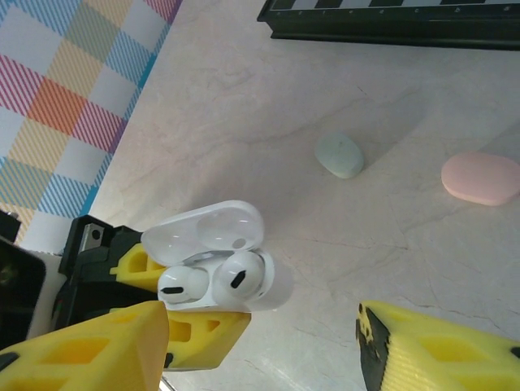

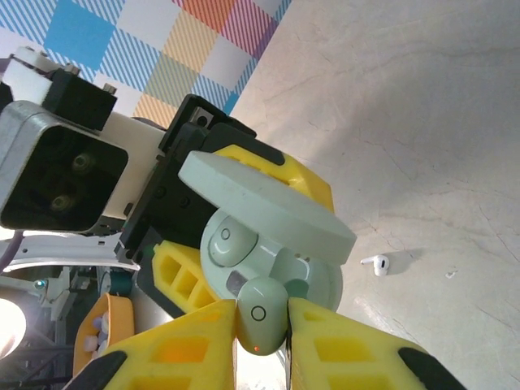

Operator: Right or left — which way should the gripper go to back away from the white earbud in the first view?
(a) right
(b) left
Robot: (a)
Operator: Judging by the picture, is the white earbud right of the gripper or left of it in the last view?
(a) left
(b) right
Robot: (b)
